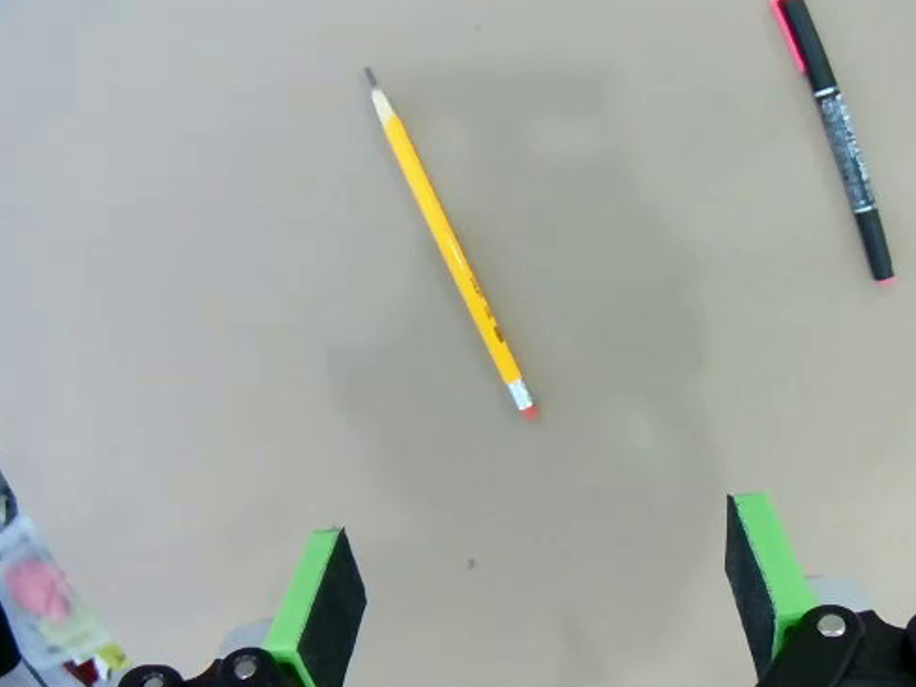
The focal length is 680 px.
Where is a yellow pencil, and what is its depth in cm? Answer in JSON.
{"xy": [396, 131], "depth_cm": 26.3}
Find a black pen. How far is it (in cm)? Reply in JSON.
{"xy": [791, 10], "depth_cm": 24.4}
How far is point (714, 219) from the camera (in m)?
0.27
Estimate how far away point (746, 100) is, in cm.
26.2
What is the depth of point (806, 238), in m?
0.28
